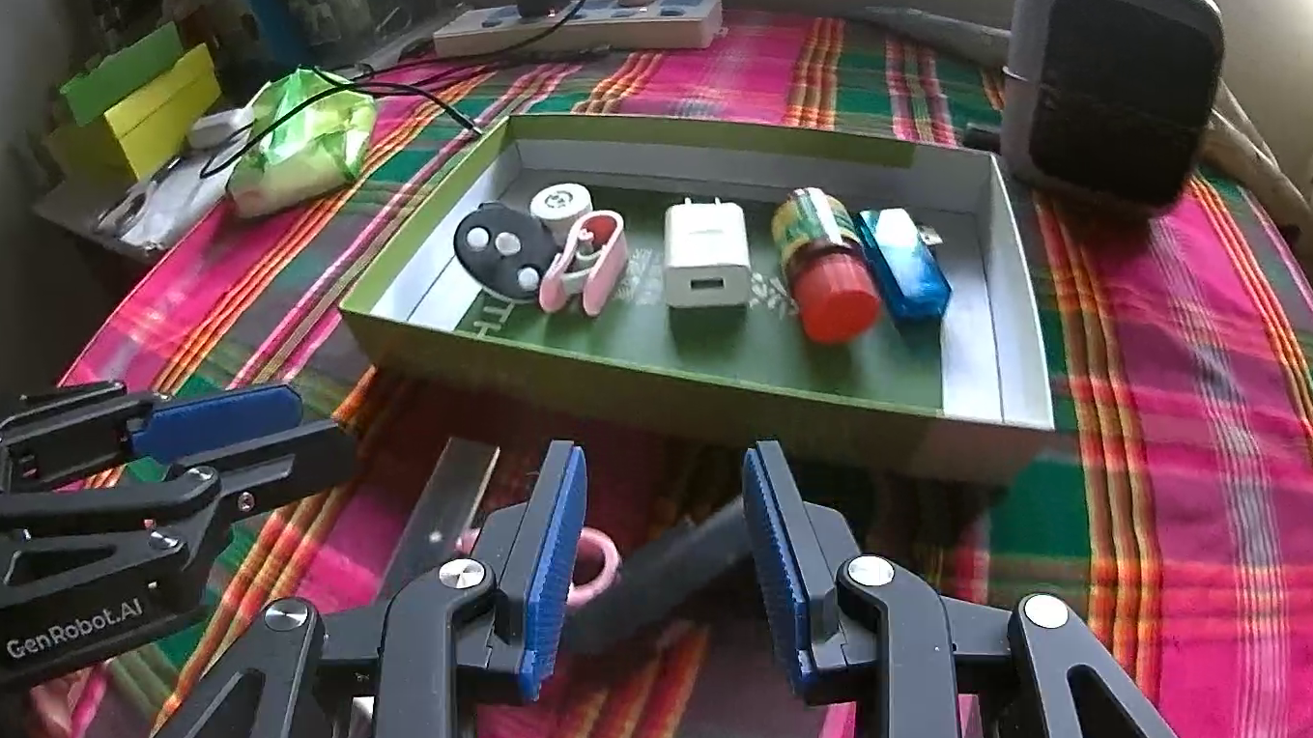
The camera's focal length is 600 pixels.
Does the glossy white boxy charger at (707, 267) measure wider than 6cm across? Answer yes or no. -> No.
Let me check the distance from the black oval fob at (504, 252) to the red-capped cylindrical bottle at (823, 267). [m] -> 0.119m.
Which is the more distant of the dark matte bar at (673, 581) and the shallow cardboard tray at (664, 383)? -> The shallow cardboard tray.
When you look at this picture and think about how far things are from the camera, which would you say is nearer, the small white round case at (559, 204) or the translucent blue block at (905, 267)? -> The translucent blue block.
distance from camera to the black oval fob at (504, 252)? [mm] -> 225mm.
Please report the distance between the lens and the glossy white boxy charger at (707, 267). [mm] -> 215mm.
